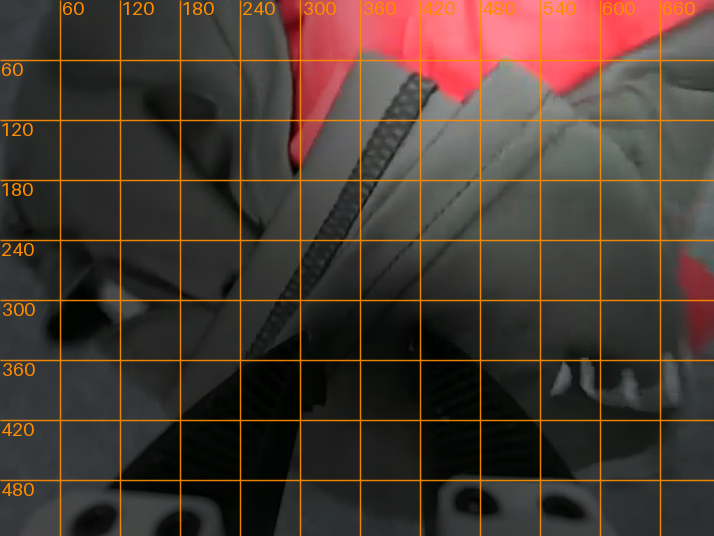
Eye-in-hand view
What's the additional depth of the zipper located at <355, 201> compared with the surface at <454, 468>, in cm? 5.4 cm
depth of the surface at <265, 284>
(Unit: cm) 14.5 cm
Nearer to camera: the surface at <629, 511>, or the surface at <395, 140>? the surface at <395, 140>
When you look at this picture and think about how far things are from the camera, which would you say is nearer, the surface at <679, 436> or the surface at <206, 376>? the surface at <206, 376>
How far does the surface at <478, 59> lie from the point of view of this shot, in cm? 13.8 cm
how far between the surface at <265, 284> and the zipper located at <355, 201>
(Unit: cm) 3.6 cm
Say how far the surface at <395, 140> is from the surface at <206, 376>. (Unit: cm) 8.9 cm
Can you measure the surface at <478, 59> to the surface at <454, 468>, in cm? 10.6 cm
